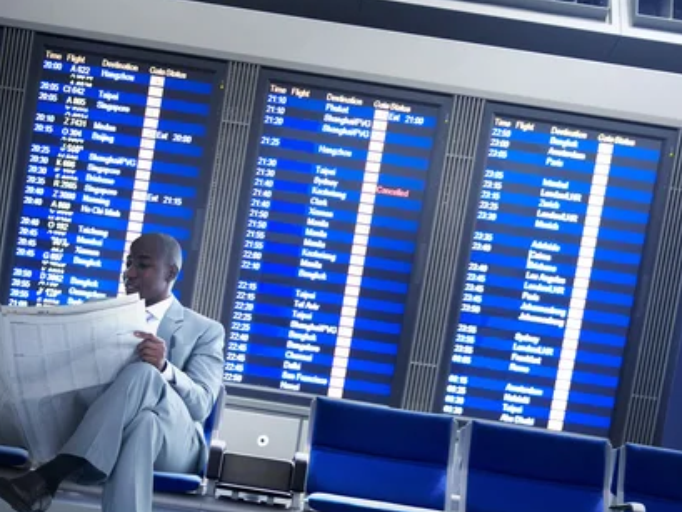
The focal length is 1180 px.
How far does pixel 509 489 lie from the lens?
5289 mm

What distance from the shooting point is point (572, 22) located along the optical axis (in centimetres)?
628

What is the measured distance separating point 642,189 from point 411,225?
124 cm

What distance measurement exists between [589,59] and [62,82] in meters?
2.82

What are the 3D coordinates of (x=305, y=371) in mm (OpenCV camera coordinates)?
(-184, 604, 6188)

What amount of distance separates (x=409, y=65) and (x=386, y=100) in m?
0.22

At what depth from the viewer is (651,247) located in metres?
6.24

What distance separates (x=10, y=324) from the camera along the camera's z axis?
152 inches

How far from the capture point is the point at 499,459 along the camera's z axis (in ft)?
17.6

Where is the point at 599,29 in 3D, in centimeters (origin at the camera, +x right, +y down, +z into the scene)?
(136, -119, 629)

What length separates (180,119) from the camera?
6203mm

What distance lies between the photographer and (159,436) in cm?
441

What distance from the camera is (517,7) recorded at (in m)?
6.26

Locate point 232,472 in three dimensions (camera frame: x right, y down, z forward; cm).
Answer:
(-42, 84, 455)

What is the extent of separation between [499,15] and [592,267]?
141 centimetres

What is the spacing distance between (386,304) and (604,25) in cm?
186

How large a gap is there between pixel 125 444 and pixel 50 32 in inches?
109

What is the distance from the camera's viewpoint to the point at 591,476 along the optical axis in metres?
5.36
